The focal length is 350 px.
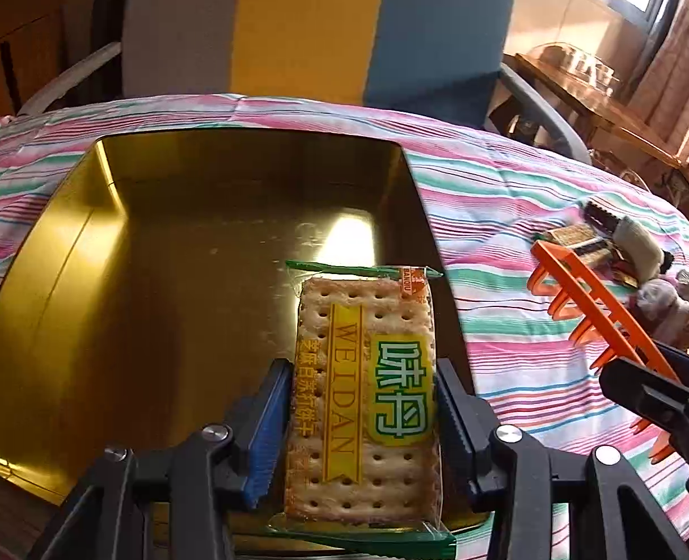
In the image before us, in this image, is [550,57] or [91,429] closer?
[91,429]

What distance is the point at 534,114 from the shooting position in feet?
2.170

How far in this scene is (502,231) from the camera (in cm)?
30.1

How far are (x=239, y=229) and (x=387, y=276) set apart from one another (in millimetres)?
168

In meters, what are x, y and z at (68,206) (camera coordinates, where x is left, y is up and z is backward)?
(0.221, 0.057, -0.209)

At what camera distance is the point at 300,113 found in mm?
386

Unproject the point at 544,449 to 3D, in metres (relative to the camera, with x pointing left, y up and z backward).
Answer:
(-0.048, -0.042, -0.067)

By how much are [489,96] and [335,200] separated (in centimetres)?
84.2

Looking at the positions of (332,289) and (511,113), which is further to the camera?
(511,113)

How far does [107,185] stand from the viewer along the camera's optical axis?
26.4cm

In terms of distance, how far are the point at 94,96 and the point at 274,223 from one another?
112.9 centimetres

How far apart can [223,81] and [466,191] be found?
81.4 cm

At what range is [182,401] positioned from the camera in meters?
0.177

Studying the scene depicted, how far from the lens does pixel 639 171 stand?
890 millimetres

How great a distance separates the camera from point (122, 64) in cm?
74.8

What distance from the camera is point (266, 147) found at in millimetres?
271

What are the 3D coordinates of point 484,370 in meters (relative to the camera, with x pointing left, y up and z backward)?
(-0.093, -0.061, -0.215)

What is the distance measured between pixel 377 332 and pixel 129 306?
0.598ft

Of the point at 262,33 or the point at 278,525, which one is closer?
the point at 278,525

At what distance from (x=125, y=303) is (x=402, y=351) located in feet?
0.637

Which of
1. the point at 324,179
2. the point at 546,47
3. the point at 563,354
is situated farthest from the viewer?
the point at 546,47

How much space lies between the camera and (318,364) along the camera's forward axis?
0.111 metres

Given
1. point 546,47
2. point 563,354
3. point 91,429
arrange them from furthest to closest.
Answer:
point 546,47, point 563,354, point 91,429
